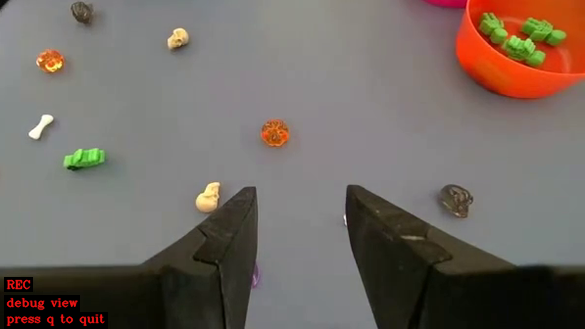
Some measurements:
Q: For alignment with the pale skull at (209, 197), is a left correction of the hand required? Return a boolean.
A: True
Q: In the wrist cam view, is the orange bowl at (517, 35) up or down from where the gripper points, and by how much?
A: 2.1 inches up in the tool frame.
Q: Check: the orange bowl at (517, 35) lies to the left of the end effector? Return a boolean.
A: False
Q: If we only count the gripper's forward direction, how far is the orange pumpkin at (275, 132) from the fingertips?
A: Around 6.3 inches to go.
